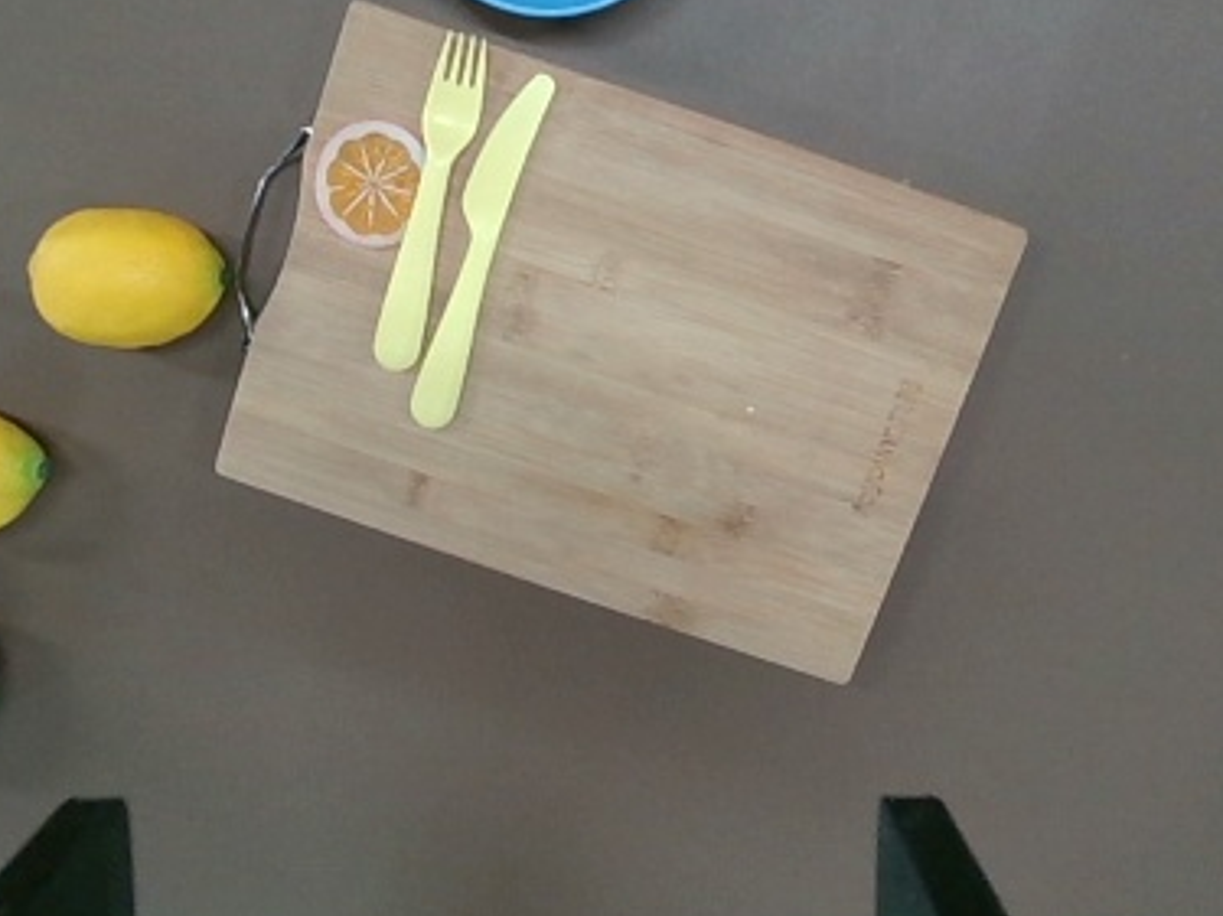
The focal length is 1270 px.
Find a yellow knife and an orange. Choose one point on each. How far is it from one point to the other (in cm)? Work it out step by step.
Yellow knife: pixel (487, 200), depth ≈ 58.5 cm
Orange: pixel (370, 161), depth ≈ 58.5 cm
Gap in the image plane ≈ 5.7 cm
Depth gap = 58.5 - 58.5 = 0.0 cm
Straight-line distance = √(gap in the image plane² + depth gap²) = √(5.7² + 0.0²) = 5.7 cm
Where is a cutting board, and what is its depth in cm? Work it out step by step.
Pixel: (732, 340)
Edges: (291, 236), (938, 461)
Apparent span = √((938 - 291)² + (461 - 236)²) = 685 px
Actual span ≈ 32.4 cm
Distance from the camera = focal length · actual span / apparent span = 1270 · 32.4 / 685 = 60.1 cm
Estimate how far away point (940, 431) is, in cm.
59.8
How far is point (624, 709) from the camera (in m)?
0.639
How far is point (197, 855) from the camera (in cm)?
66.3
